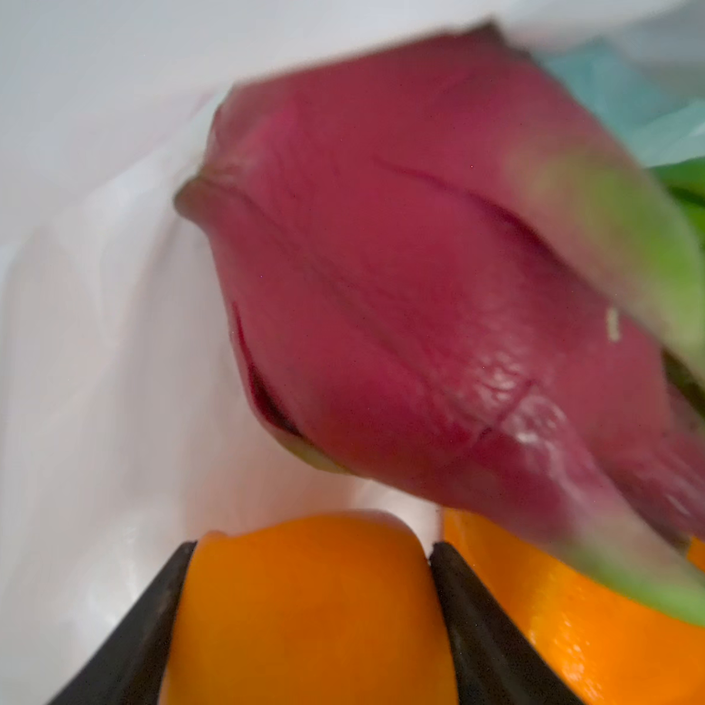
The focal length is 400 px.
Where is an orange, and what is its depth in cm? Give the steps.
Location: (308, 613)
Endpoints: (178, 608), (440, 608)
Apparent size = 440 − 178 = 262 px
Real size ≈ 5.3 cm
Distance from the camera = focal length × real size / apparent size = 400 × 5.3 / 262 = 8.1 cm
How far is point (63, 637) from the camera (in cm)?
12.8
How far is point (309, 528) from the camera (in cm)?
8.8
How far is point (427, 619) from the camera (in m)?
0.080
